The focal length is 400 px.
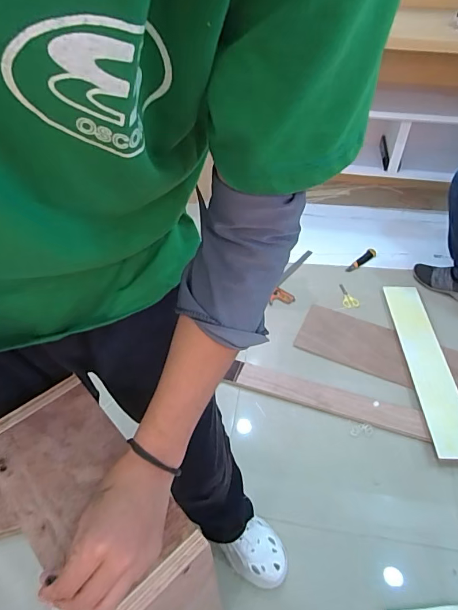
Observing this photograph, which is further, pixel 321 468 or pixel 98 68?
pixel 321 468

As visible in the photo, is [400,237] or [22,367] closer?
[22,367]

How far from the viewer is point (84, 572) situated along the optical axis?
30.0cm

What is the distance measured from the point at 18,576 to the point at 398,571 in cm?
89.5

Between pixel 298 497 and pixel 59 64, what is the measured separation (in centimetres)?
110.4

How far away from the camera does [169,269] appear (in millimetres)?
431

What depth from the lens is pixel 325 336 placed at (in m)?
1.380

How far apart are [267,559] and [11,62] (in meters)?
0.976

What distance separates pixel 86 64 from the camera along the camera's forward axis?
17.5cm

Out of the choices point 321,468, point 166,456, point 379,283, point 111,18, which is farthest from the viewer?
point 379,283

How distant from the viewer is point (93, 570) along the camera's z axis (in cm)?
30.2

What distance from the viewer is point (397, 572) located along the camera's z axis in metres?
0.876

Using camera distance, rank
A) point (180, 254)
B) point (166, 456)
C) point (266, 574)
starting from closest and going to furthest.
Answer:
1. point (166, 456)
2. point (180, 254)
3. point (266, 574)

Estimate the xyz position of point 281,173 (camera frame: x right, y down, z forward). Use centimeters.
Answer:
(3.3, -8.1, 25.2)

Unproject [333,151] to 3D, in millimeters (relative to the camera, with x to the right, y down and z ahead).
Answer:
(67, -97, 256)

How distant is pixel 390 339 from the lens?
1.344 m

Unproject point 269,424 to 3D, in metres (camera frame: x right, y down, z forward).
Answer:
(0.119, 0.351, 1.168)

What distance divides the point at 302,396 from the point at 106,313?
87.7 centimetres

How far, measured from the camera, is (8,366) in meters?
0.454

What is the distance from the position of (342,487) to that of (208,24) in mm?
1106

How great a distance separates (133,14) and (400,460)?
1160mm

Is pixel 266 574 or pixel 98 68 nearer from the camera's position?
pixel 98 68

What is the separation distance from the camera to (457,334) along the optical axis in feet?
4.378
